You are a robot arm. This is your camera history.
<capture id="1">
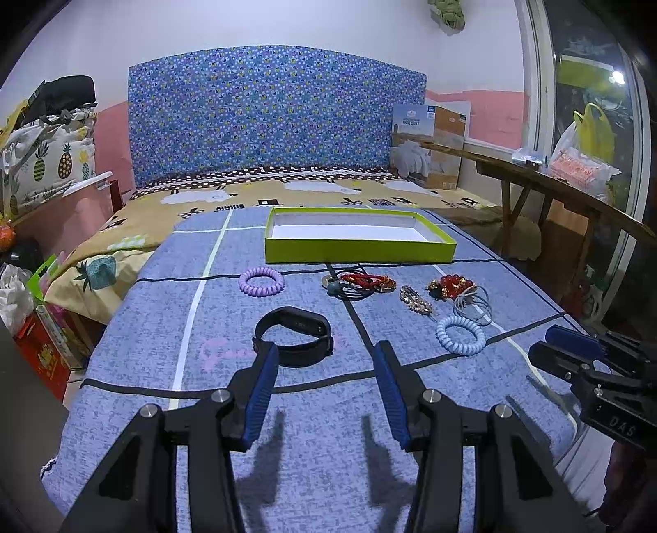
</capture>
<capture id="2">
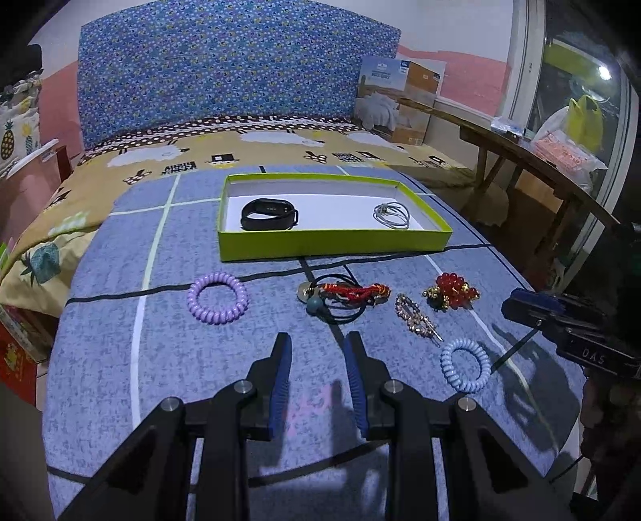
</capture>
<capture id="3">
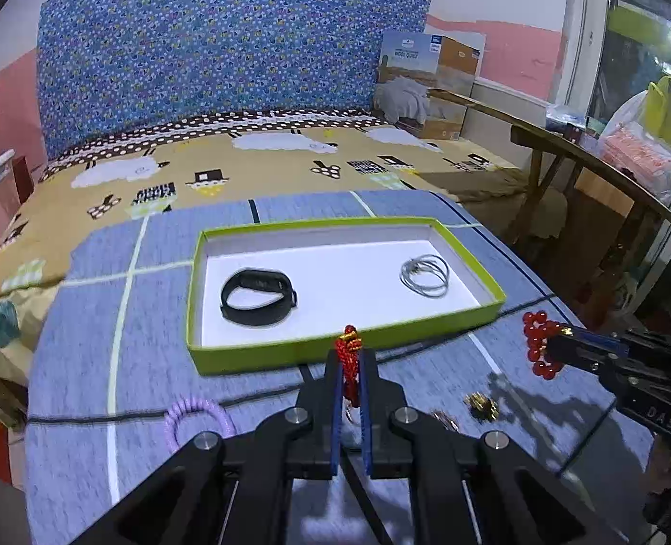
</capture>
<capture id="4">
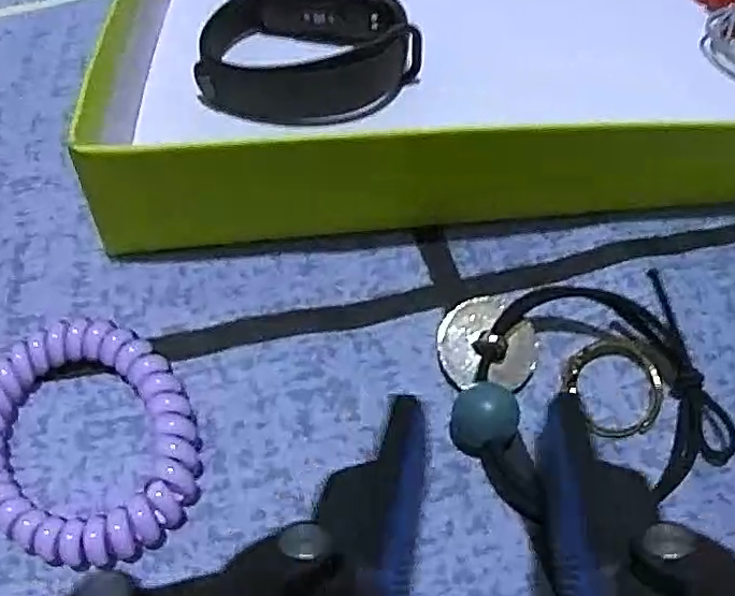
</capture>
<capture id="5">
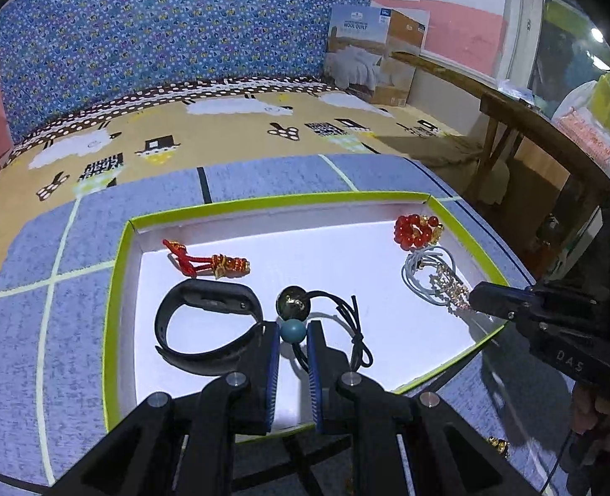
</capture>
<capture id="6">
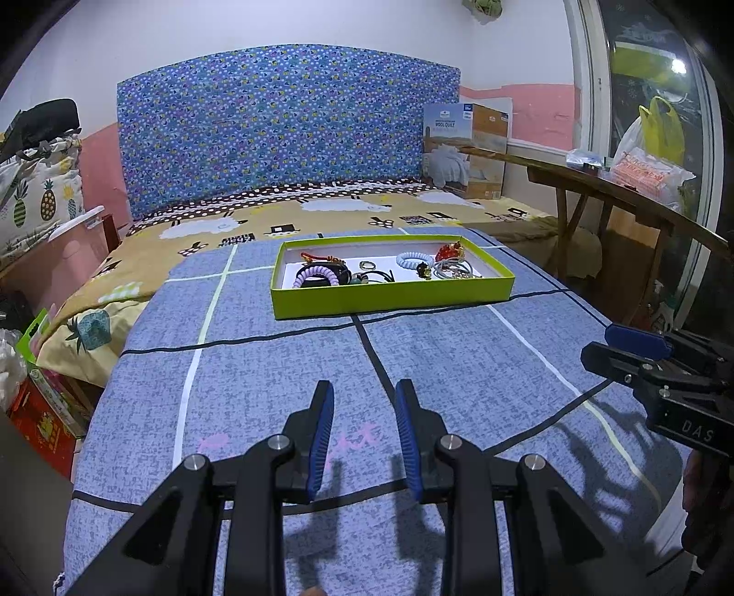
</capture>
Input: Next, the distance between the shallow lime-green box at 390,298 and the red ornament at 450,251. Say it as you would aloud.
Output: seventeen centimetres
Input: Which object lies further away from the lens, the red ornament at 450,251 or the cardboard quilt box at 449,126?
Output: the cardboard quilt box
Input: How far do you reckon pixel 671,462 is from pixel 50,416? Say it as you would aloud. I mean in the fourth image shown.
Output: thirteen centimetres
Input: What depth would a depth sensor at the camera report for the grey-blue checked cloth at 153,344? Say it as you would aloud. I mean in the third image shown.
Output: twenty-one centimetres
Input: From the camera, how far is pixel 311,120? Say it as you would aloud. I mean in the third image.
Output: one hundred eighteen centimetres
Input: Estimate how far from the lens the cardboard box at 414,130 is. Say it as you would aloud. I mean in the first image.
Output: one hundred twenty-four centimetres
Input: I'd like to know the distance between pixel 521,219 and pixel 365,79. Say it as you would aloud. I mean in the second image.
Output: one hundred twenty centimetres
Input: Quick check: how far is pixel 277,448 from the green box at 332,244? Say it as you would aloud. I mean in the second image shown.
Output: nineteen centimetres
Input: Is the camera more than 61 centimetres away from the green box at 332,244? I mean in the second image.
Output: no
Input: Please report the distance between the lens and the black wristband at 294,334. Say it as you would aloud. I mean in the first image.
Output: twenty-one centimetres
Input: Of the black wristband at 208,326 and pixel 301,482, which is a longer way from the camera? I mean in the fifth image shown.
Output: the black wristband at 208,326
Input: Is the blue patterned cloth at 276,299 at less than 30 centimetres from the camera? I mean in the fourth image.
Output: yes
